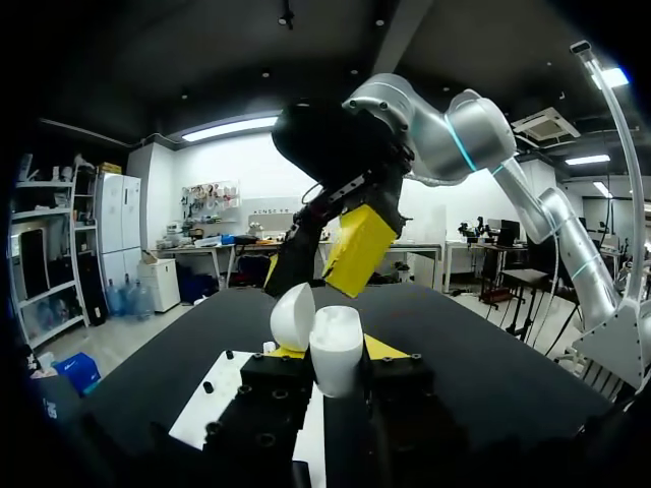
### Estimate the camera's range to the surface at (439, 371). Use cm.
about 24.8 centimeters

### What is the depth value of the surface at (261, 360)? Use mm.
about 91 millimeters

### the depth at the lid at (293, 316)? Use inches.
about 4.2 inches

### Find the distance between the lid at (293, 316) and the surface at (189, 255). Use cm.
about 347.8 centimeters

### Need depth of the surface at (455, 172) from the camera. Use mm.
about 261 millimeters

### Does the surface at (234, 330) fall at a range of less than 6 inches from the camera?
no

